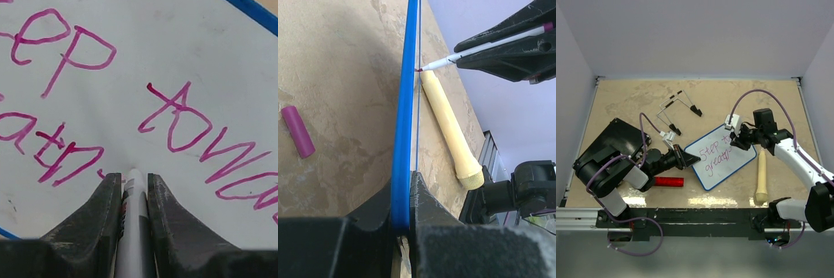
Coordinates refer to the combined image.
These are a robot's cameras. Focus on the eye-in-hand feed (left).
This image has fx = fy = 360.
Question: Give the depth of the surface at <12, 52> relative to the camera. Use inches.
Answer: Looks like 7.0 in.

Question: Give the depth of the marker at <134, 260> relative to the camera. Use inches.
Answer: Looks like 3.4 in.

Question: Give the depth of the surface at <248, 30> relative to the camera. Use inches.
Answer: Looks like 5.9 in.

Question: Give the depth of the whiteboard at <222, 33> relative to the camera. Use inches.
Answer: Looks like 6.0 in.

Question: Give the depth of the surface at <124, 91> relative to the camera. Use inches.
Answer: Looks like 7.0 in.

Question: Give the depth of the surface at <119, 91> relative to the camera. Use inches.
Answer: Looks like 7.0 in.

